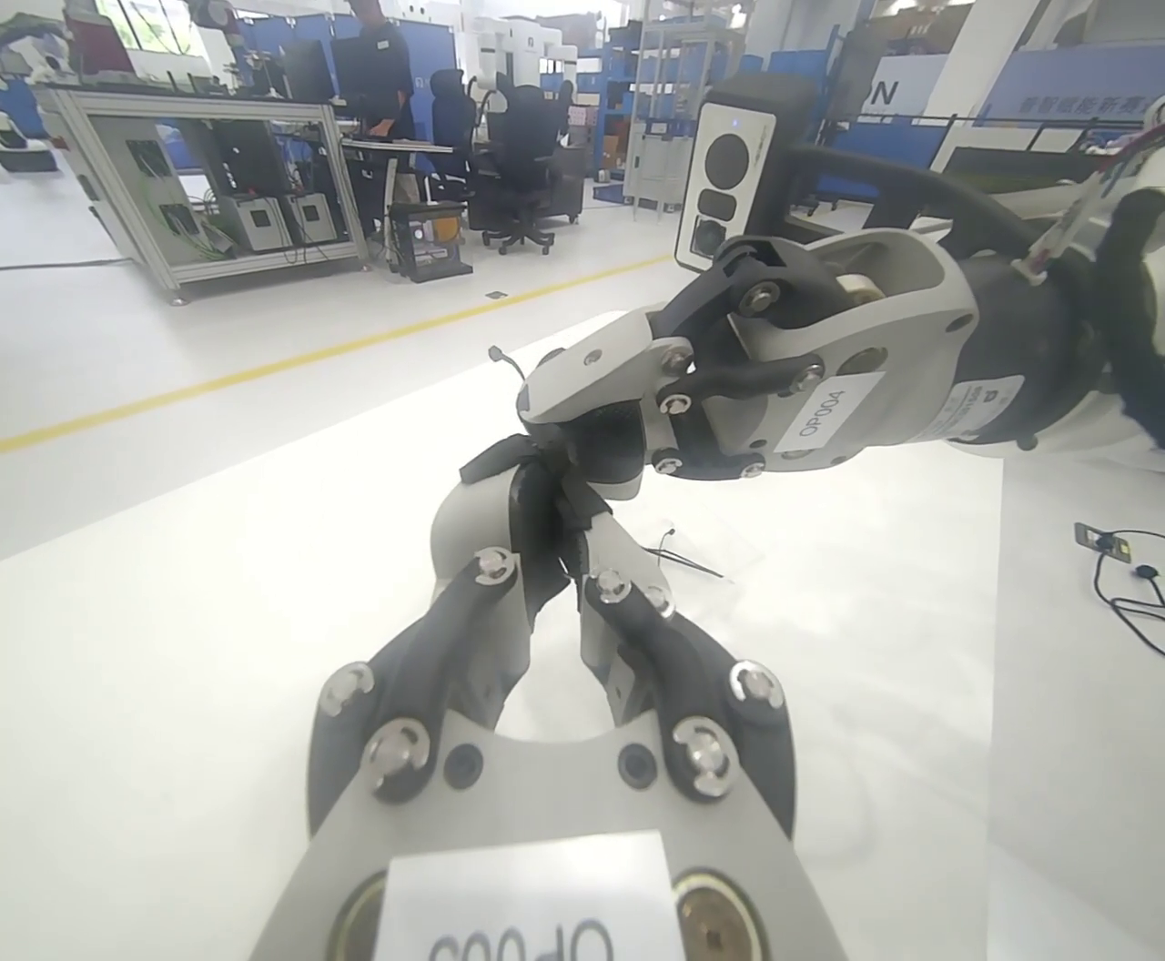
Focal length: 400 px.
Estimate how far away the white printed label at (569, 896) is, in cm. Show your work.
Physical span ≈ 3.4 cm
Endpoints: (382, 896), (673, 896)
Span in pixels = 673 - 382 = 291 px
Depth = focal length * physical span / span in pixels = 400 * 3.4 / 291 = 4.7 cm
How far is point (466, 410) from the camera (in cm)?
50.5
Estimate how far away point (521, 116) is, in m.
3.38
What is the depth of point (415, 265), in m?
2.78
